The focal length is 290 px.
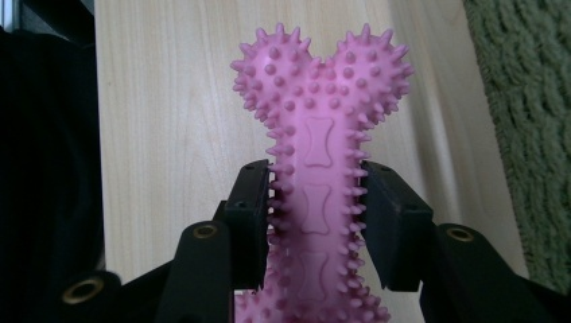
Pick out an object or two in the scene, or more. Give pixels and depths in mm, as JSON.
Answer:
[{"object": "pink spiked bone toy", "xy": [317, 135], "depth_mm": 78}]

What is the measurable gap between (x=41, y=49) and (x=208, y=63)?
0.23 m

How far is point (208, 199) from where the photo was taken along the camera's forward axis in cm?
18.4

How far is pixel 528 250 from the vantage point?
0.490ft

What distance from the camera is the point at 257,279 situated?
0.07 metres

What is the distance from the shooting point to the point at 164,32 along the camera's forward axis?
8.02 inches

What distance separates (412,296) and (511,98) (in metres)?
0.12

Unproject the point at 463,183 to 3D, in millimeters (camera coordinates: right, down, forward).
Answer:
(100, 13, 163)

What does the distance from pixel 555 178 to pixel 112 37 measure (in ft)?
0.90

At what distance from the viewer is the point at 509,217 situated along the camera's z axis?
158 mm

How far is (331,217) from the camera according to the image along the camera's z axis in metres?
0.08

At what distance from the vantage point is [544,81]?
128mm

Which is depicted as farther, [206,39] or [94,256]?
[94,256]

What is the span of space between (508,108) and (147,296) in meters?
0.18

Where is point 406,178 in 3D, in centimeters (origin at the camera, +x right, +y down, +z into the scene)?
(7.0, 1.0, 16.8)

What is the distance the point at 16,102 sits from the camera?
0.27 m

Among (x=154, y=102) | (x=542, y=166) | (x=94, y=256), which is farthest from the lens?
(x=94, y=256)

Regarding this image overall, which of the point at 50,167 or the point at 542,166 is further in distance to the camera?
the point at 50,167
